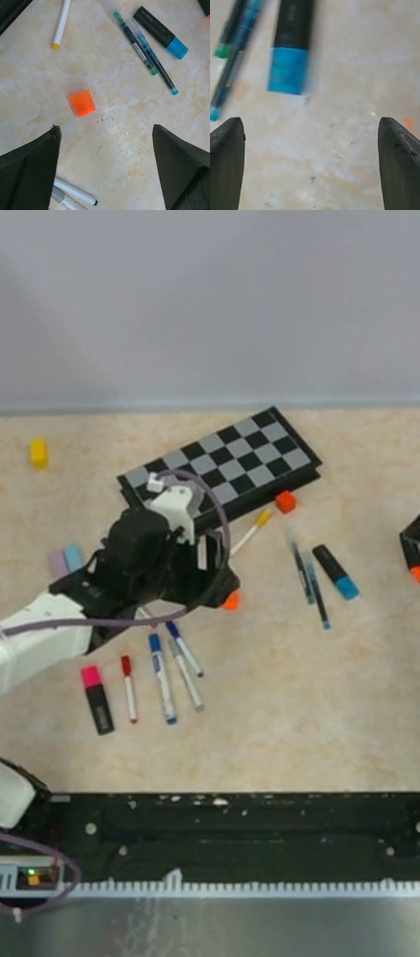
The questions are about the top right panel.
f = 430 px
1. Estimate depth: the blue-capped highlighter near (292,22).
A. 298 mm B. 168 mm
A. 298 mm
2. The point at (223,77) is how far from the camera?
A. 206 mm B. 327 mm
B. 327 mm
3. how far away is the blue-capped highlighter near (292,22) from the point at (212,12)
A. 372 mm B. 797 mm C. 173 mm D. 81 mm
D. 81 mm
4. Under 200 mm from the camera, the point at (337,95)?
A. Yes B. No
B. No
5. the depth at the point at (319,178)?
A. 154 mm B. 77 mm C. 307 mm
C. 307 mm
